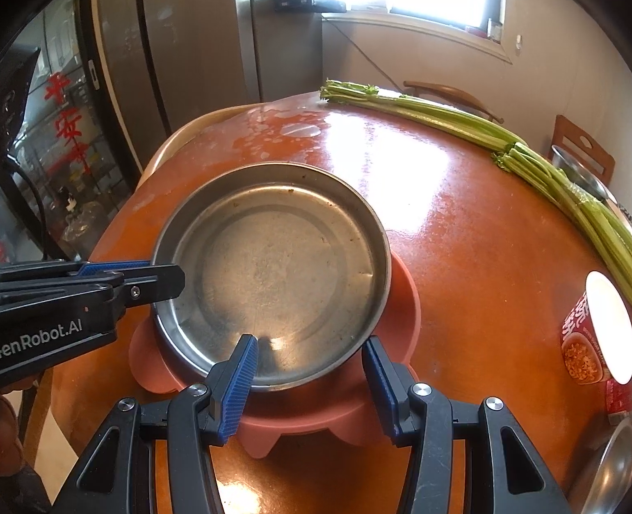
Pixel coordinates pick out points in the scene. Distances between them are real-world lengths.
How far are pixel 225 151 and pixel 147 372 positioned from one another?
0.293 m

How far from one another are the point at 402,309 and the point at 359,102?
439mm

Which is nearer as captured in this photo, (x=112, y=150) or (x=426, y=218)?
(x=426, y=218)

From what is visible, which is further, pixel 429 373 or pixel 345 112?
pixel 345 112

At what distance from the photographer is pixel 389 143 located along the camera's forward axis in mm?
325

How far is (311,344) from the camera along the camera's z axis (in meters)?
0.127

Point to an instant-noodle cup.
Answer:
[583, 343]

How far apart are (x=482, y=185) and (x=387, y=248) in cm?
24.6

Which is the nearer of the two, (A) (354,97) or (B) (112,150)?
(A) (354,97)

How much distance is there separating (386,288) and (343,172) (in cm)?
18.1

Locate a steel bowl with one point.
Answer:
[611,478]

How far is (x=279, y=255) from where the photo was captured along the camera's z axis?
15.3 centimetres

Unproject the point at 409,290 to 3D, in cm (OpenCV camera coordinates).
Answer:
(5.2, 1.8, 13.3)

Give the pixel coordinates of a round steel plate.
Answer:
(275,273)

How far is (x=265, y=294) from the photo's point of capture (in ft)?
0.465

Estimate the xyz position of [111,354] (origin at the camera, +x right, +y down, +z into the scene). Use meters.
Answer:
(-0.156, 0.071, 0.135)

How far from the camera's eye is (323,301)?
0.139 metres

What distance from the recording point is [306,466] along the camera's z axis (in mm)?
101

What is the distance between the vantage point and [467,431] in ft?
0.192

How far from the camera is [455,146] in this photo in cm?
34.6
